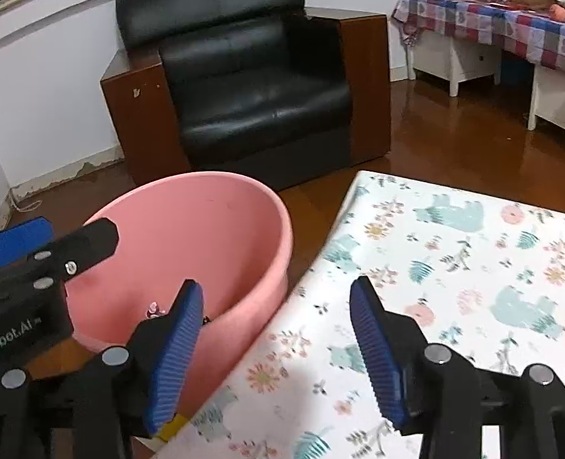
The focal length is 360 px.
How far do you reckon pixel (179, 180) is from the bench seen at (517, 297) in inches? Just the number.

13.8

Pixel (247, 113) is how far from the camera in inches? Just the number.

40.4

Let me know the depth of the bench seen at (517, 297). (Unit: inches) Just the number.

9.5

How far does pixel (310, 148) lie from the point of view of this shot in inches? Just the number.

46.1

